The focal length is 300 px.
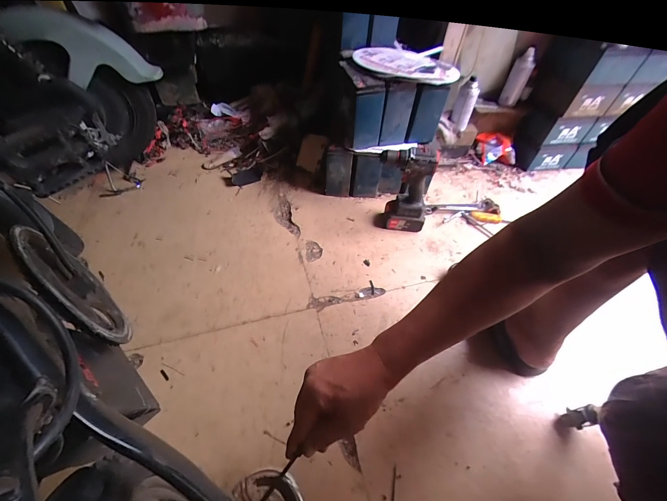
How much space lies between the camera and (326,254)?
0.834 m

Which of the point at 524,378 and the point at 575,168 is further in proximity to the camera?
the point at 575,168

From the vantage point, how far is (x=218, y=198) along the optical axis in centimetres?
96.4

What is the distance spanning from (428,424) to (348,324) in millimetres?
252

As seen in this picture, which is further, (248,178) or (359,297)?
(248,178)

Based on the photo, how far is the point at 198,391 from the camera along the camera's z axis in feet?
1.969

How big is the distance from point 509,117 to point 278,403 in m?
1.242

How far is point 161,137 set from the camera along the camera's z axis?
3.563 feet

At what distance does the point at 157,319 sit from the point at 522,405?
2.648ft

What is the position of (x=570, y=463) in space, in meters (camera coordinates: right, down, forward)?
(0.426, 0.382, 0.560)

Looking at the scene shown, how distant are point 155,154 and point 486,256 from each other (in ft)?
3.745

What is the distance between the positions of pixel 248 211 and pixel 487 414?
2.550 ft

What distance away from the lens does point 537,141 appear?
111.5 centimetres

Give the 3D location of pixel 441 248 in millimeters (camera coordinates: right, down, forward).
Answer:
(309, -6, 878)

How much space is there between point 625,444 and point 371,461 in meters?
0.367

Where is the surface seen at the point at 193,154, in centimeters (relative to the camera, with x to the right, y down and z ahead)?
(-52.2, -35.8, 110.9)

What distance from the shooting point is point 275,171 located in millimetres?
1016

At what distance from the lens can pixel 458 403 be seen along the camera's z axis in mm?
612

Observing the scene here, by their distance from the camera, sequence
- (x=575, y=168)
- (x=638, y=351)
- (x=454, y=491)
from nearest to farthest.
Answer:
1. (x=454, y=491)
2. (x=638, y=351)
3. (x=575, y=168)

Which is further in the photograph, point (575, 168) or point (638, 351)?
point (575, 168)

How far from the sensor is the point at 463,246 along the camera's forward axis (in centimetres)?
89.4

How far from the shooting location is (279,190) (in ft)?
3.242

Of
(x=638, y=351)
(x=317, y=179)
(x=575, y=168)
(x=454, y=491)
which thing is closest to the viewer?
(x=454, y=491)
